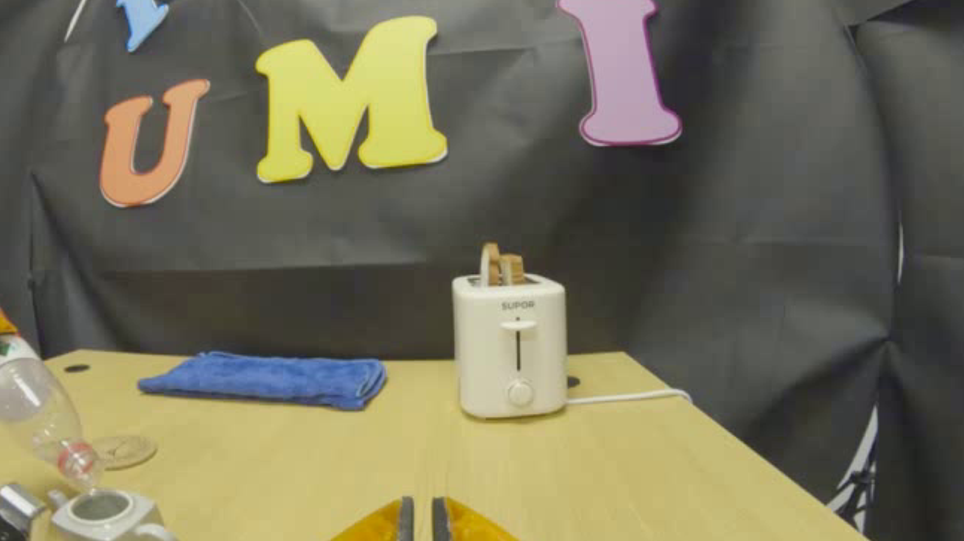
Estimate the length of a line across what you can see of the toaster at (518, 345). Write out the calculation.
Physical size ≈ 12.4 cm
Edge pixels: (455, 347), (565, 344)
Size in pixels = sqrt((565 - 455)^2 + (347 - 344)^2) = 110 px
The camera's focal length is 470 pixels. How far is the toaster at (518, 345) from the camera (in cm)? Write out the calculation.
Distance = focal length * physical size / size in pixels = 470 * 12.4 / 110 = 53.0 cm
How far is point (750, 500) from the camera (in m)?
0.275
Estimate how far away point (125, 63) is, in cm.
90.1
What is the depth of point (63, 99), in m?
0.909
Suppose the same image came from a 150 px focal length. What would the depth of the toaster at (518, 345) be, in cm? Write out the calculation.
Distance = focal length * physical size / size in pixels = 150 * 12.4 / 110 = 16.9 cm
